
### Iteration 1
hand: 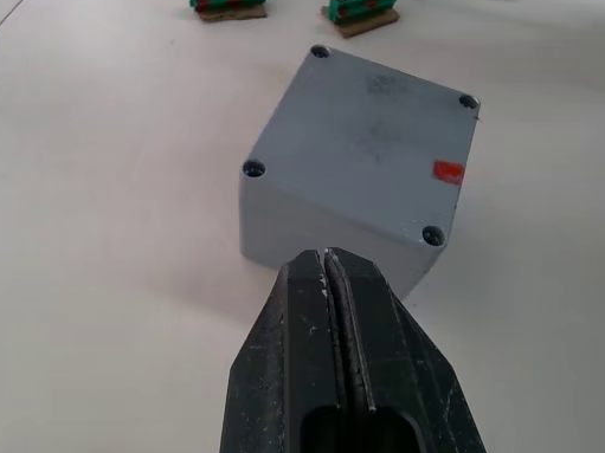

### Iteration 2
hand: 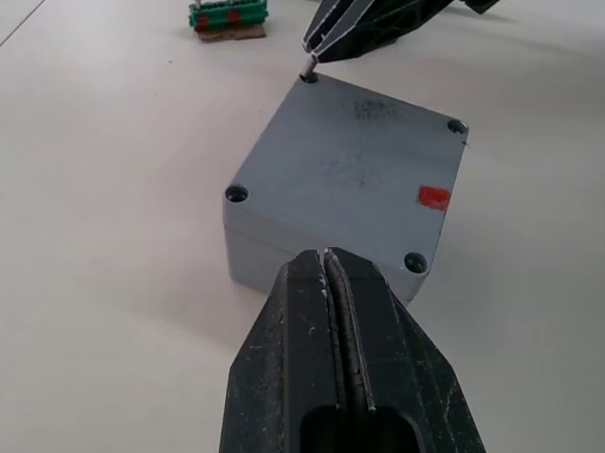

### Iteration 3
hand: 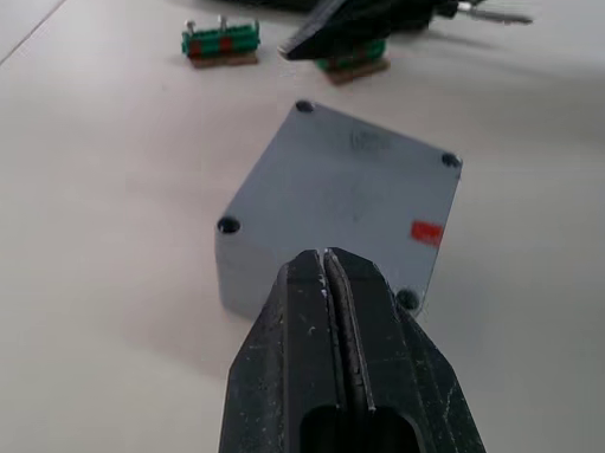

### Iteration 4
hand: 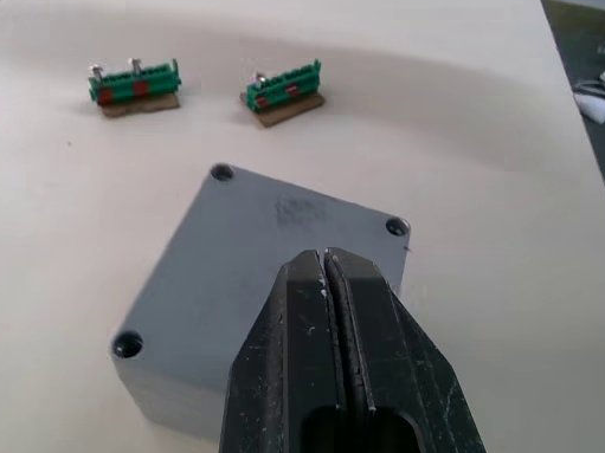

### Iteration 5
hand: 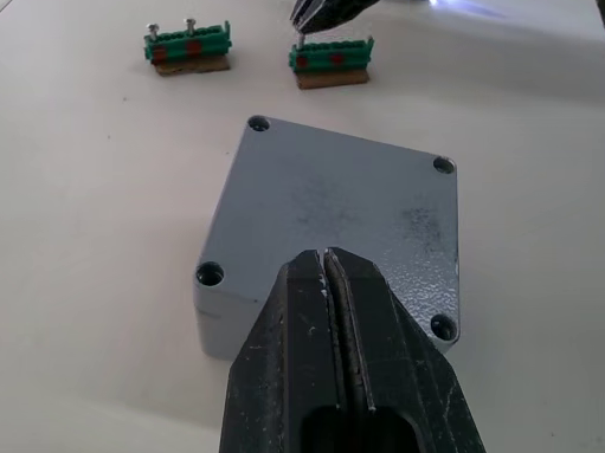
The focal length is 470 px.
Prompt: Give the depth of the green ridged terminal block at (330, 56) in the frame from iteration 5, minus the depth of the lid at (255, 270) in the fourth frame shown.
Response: 11.4 cm

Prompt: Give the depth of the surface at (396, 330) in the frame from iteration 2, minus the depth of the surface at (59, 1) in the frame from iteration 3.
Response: -22.0 cm

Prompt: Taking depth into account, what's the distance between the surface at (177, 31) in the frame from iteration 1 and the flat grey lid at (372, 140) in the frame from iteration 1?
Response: 15.6 cm

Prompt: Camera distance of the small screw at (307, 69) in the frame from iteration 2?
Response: 16.8 cm

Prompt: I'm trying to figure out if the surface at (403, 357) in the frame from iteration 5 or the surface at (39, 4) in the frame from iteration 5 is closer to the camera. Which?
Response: the surface at (403, 357) in the frame from iteration 5

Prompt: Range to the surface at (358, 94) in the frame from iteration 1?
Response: 16.6 cm

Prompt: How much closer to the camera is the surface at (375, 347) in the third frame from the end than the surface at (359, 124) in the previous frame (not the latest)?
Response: 18.9 cm

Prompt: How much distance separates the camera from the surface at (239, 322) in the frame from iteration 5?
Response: 13.4 cm

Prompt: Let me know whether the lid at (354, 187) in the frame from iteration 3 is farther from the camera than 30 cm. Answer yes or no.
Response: no

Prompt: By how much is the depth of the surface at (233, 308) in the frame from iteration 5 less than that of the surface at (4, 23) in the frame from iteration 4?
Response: 13.4 cm

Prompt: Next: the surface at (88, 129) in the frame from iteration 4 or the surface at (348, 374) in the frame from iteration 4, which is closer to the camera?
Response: the surface at (348, 374) in the frame from iteration 4

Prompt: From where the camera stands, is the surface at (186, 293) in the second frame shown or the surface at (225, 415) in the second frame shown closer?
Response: the surface at (225, 415) in the second frame shown

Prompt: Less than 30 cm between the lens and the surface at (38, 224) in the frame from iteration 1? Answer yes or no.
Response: yes

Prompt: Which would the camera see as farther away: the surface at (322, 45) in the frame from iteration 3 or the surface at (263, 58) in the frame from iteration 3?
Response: the surface at (263, 58) in the frame from iteration 3

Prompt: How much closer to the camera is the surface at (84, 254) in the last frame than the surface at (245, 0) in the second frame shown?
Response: 9.5 cm

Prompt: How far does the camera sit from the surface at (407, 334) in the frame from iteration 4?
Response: 6.8 cm

